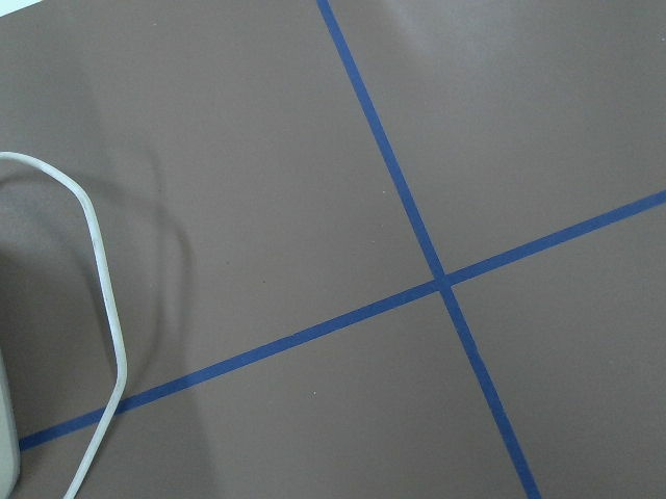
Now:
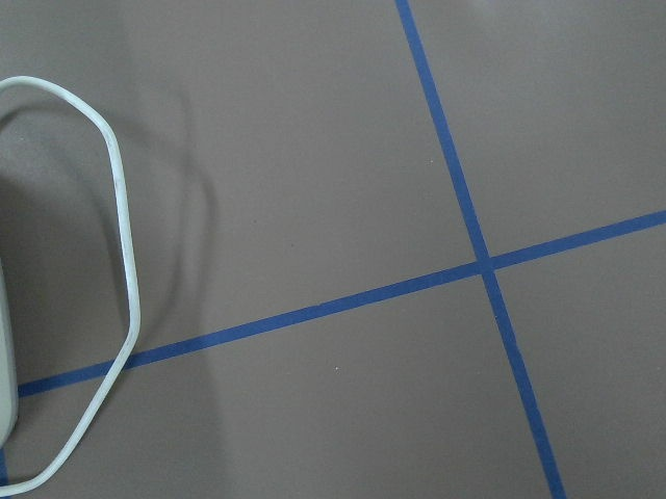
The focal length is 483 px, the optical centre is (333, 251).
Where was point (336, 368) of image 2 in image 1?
[314, 392]
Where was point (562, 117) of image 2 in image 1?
[498, 140]
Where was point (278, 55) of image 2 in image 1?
[235, 109]
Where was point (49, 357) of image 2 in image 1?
[46, 409]
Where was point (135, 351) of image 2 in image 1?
[126, 396]
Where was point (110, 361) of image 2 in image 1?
[102, 408]
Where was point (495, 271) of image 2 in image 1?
[452, 287]
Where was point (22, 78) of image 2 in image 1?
[2, 154]
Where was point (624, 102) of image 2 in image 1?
[553, 120]
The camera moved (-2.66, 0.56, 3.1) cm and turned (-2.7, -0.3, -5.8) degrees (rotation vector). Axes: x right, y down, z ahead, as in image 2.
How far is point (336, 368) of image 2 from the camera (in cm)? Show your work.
Same point in image 1: (314, 392)
Lens distortion: small
Corrected for the turn = (314, 392) rotated by (2.7, 0.3, 5.8) degrees = (304, 365)
Shift in x = 304 - 336 = -32 px
Pixels from centre = 304 - 333 = -29 px
Depth = (focal length * move right - pixels from centre * move ahead) / shift = (483 * (-2.66) - (-29) * 3.1) / (-32) = (-1284.78 - (-89.9)) / (-32) = -1194.88 / (-32) = 37.3 cm
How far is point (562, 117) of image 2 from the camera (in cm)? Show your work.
Same point in image 1: (498, 140)
Lens distortion: small
Corrected for the turn = (498, 140) rotated by (2.7, 0.3, 5.8) degrees = (514, 133)
Shift in x = 514 - 562 = -48 px
Pixels from centre = 514 - 333 = 181 px
Depth = (focal length * move right - pixels from centre * move ahead) / shift = (483 * (-2.66) - 181 * 3.1) / (-48) = (-1284.78 - 561.1) / (-48) = -1845.88 / (-48) = 38.5 cm
